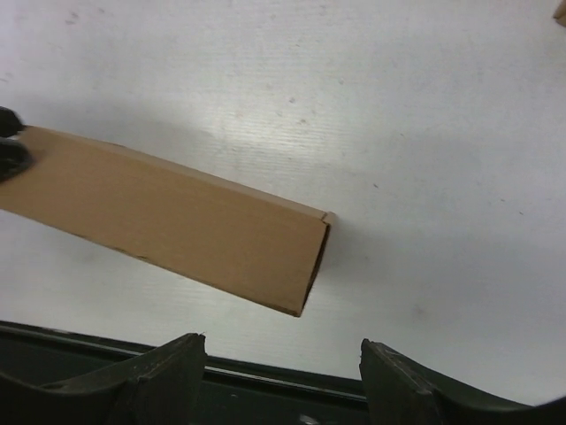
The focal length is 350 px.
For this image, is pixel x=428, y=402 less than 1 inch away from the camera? no
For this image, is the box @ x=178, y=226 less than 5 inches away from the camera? no
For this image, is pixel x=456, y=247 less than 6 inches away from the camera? no
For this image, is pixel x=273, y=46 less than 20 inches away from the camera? yes
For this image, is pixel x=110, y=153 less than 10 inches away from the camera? yes
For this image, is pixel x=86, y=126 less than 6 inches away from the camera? no
